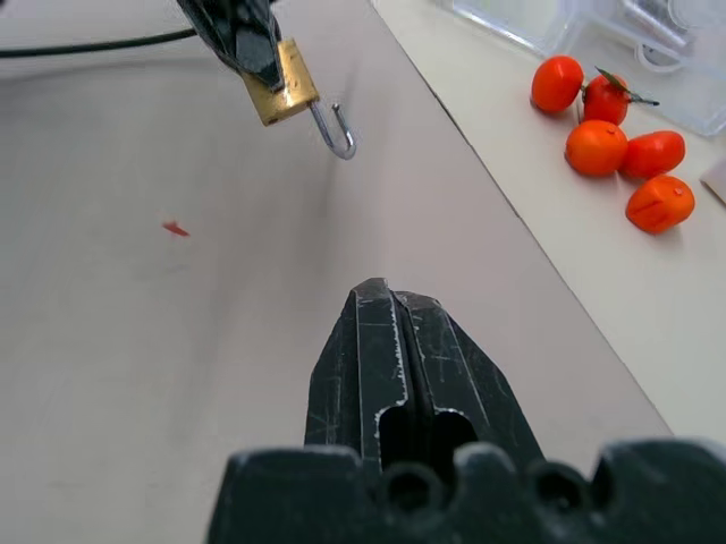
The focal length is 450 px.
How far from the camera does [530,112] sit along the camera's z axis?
35.8 centimetres

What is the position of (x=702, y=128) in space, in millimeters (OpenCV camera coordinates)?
(278, -114, 360)

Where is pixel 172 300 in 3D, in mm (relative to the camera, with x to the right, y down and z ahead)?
(-93, 16, 225)

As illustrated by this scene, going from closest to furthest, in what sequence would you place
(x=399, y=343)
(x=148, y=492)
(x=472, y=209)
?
(x=399, y=343) → (x=148, y=492) → (x=472, y=209)

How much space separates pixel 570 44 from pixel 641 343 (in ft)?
0.86

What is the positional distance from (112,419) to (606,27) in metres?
0.43

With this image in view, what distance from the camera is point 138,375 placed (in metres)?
0.20

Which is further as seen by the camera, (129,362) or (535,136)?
(535,136)

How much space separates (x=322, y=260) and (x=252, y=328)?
5.6 centimetres

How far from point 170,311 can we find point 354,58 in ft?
0.82

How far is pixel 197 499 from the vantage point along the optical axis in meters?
0.18

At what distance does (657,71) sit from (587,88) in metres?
0.06

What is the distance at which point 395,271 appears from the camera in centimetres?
25.8

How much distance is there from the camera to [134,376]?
0.666 ft

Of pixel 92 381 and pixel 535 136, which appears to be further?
pixel 535 136

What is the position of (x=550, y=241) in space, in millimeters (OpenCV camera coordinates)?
(123, -18, 287)

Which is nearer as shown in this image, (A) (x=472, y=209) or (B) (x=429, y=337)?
(B) (x=429, y=337)

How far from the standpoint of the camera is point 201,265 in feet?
0.78

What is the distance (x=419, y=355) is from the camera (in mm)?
69

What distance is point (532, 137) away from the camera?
0.34m

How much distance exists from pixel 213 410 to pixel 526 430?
0.17 meters

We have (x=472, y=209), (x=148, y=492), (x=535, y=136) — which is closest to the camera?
(x=148, y=492)

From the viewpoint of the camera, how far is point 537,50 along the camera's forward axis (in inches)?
15.44
